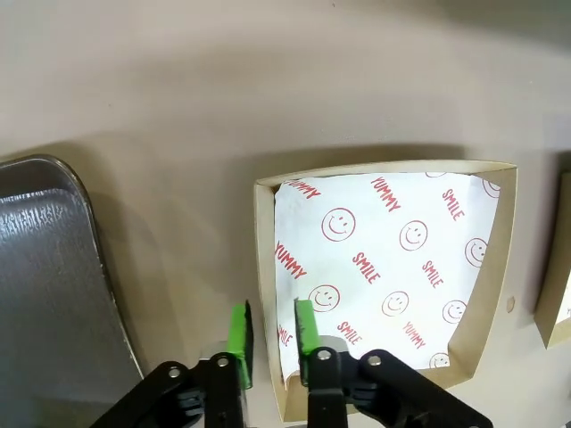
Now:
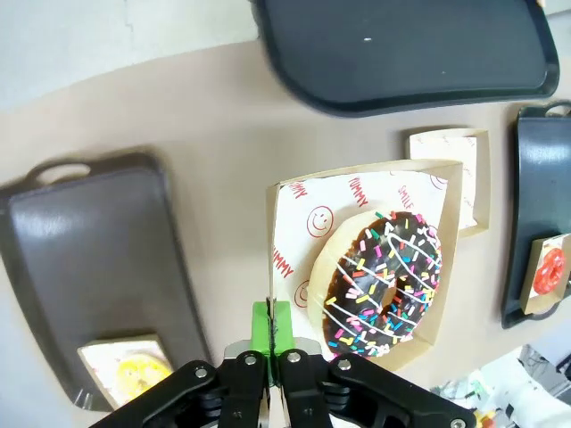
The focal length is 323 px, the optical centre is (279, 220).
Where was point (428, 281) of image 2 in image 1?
moved
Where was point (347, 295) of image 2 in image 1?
moved
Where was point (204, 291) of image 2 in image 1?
hidden
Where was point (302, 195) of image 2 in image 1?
moved
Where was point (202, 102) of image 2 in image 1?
[196, 45]
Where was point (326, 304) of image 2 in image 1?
moved
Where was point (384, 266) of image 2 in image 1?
moved
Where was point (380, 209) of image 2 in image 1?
moved
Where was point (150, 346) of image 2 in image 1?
out of view
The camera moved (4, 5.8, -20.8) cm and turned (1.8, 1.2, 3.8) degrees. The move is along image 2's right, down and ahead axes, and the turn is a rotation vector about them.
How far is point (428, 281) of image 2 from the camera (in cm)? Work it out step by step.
Same point in image 1: it moved, so can't triangulate
Depth ≈ 17.8 cm
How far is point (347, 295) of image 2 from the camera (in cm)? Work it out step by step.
Same point in image 1: it moved, so can't triangulate
Depth ≈ 15.2 cm
